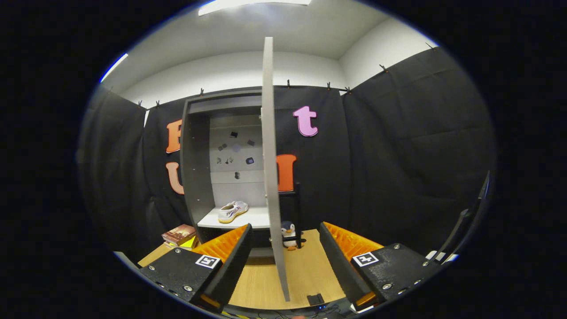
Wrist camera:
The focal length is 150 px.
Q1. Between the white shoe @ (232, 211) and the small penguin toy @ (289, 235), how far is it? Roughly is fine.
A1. 368 mm

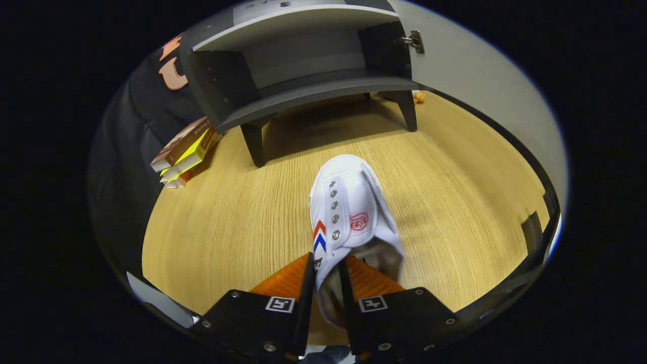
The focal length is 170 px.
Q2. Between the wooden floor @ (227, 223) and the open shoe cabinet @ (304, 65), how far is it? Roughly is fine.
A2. 505 mm

